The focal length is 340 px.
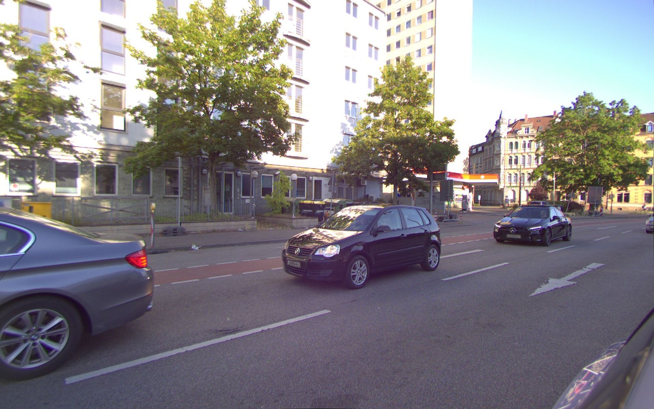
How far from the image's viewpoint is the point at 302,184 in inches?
1049

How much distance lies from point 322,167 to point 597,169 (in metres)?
40.5

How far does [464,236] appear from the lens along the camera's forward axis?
48.9ft

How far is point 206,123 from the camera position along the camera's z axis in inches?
540

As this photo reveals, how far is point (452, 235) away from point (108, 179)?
1699 cm

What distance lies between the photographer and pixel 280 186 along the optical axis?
1962 cm

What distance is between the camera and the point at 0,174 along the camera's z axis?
1434cm

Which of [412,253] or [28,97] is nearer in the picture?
[412,253]

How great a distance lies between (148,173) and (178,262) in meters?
8.61

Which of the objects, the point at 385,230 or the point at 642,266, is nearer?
the point at 385,230

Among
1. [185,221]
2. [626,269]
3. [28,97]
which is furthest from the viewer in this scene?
[185,221]

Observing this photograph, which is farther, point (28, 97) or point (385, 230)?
point (28, 97)

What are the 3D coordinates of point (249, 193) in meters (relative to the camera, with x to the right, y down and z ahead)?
(-5.77, -0.52, 26.61)

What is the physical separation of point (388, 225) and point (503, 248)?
19.4ft

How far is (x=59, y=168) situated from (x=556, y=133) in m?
57.0

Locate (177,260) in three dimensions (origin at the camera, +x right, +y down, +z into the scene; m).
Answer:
(-3.74, 1.48, 8.68)

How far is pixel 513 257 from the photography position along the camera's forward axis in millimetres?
9016

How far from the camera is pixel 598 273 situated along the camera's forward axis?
23.5 ft

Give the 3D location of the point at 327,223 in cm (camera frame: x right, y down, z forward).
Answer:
(9, 48, 720)

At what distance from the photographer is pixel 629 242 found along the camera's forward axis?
12.8m

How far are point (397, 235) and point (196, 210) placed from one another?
1364 centimetres

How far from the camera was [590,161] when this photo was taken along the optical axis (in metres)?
48.9

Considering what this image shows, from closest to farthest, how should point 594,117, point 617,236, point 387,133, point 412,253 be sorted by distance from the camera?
point 412,253
point 617,236
point 387,133
point 594,117
